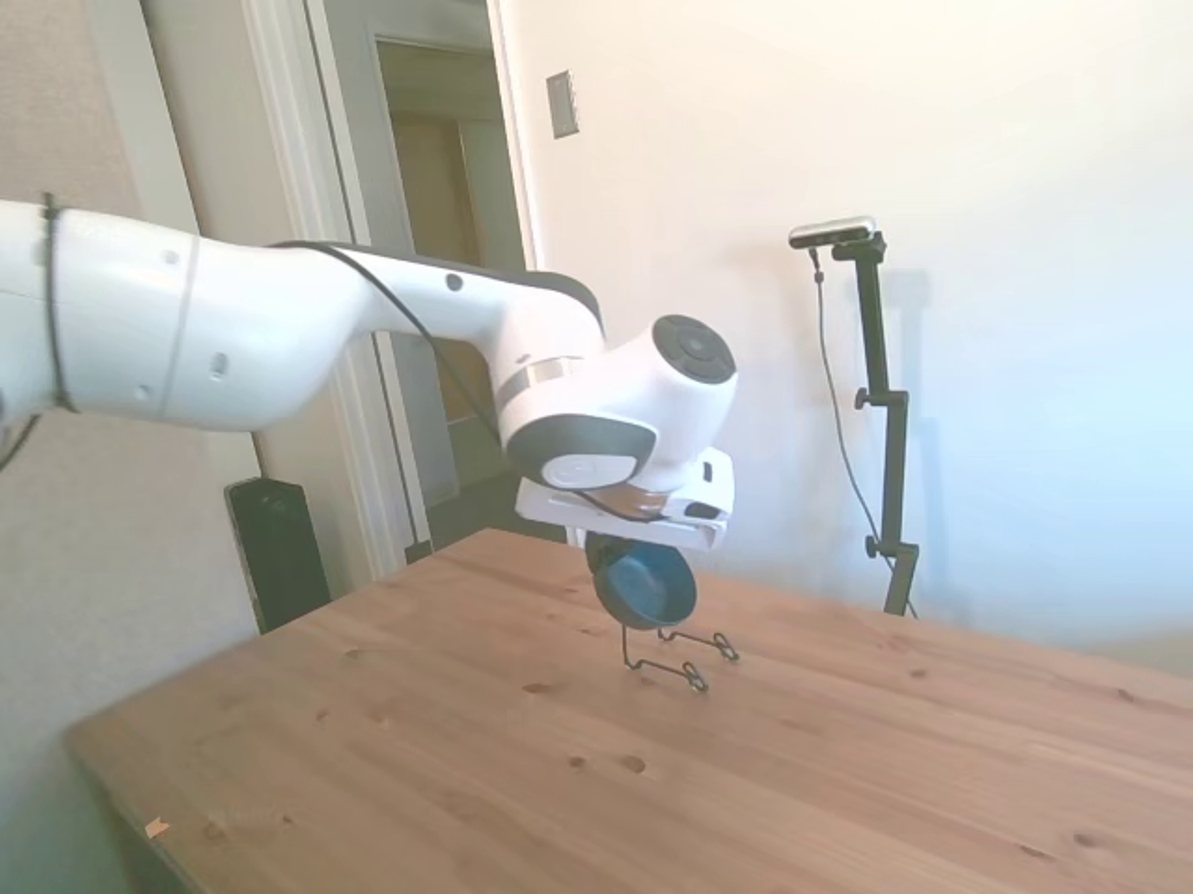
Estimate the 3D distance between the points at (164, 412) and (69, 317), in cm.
6.6
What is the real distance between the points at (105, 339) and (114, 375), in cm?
1.9
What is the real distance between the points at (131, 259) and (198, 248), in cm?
3.5
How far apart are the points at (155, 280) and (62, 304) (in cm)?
4.2
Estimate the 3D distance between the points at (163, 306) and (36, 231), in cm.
6.4
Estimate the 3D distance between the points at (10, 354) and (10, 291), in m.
0.03
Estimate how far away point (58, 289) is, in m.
0.35
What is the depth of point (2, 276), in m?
0.34
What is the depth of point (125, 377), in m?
0.38
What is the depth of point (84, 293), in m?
0.36
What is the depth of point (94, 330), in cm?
36.0
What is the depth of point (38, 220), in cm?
36.1
